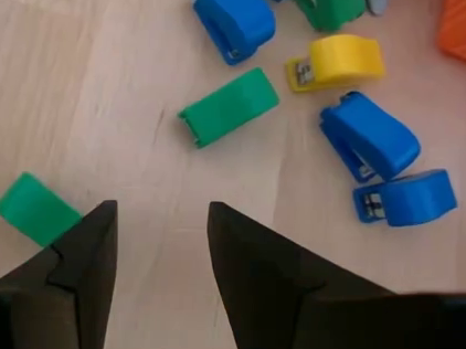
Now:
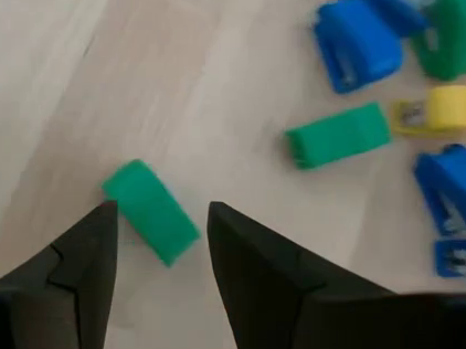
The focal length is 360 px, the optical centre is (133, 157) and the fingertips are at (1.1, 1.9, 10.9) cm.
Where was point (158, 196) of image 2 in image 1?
[49, 203]
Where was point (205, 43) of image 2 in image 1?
[86, 41]
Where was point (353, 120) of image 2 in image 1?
[238, 90]
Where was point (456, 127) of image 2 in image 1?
[342, 76]
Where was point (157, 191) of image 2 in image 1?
[46, 200]
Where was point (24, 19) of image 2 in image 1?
out of view
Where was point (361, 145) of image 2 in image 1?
[249, 113]
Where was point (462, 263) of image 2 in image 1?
[378, 206]
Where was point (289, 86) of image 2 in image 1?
[179, 67]
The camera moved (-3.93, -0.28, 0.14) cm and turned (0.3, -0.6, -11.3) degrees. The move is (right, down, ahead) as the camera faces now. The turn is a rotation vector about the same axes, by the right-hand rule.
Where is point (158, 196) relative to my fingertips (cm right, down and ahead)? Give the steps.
Match in image 1: (49, 203)
Lens distortion: small
With the camera's turn undone = (49, 203) rotated by (-0.3, 0.6, 11.3) degrees = (45, 188)
Shift in x = 45 − 158 = -113 px
Pixels from centre = 45 − 133 = -88 px
Depth = (focal length × move right − pixels from centre × move ahead) ÷ shift = (360 × (-3.93) − (-88) × 0.14) ÷ (-113) = (-1414.8 − (-12.32)) ÷ (-113) = -1402.48 ÷ (-113) = 12.4 cm
Right of the camera = (x − centre x) × depth ÷ focal length = (158 − 133) × 12.4 ÷ 360 = 0.9 cm
Down from the camera = (y − centre y) × depth ÷ focal length = (196 − 157) × 12.4 ÷ 360 = 1.3 cm
Offset = (right, down, depth) − fingertips = (0.9, 1.3, 12.4) − (1.1, 1.9, 10.9) = (-0.2, -0.6, 1.5) cm
Between the fingers? no
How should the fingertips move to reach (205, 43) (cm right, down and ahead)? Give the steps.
Match in image 1: (86, 41)
Lens distortion: small
With the camera's turn undone = (86, 41) rotated by (-0.3, 0.6, 11.3) degrees = (113, 37)
Shift in x = 113 − 205 = -92 px
Pixels from centre = 113 − 133 = -20 px
Depth = (focal length × move right − pixels from centre × move ahead) ÷ shift = (360 × (-3.93) − (-20) × 0.14) ÷ (-92) = (-1414.8 − (-2.8)) ÷ (-92) = -1412 ÷ (-92) = 15.3 cm
Right of the camera = (x − centre x) × depth ÷ focal length = (205 − 133) × 15.3 ÷ 360 = 3.1 cm
Down from the camera = (y − centre y) × depth ÷ focal length = (43 − 157) × 15.3 ÷ 360 = -4.8 cm
Offset = (right, down, depth) − fingertips = (3.1, -4.8, 15.3) − (1.1, 1.9, 10.9) = (2.0, -6.7, 4.4) cm
Between the fingers? no
